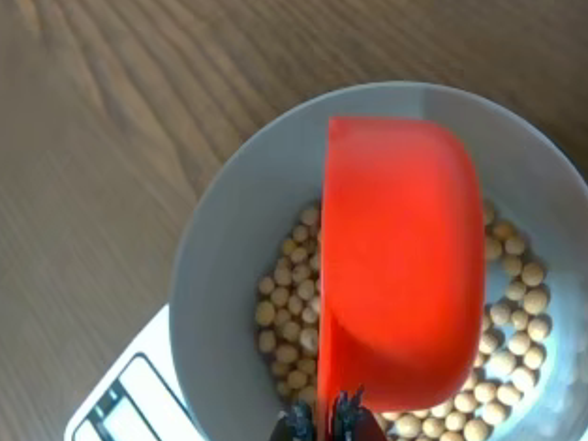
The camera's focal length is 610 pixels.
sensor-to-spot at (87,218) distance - 12.2 inches
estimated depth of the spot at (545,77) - 9.5 inches
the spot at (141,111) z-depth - 12.5 inches
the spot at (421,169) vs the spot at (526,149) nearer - the spot at (421,169)
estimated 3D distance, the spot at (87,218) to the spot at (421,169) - 9.2 inches
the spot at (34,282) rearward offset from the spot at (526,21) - 2.5 inches
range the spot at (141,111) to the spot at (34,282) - 4.1 inches
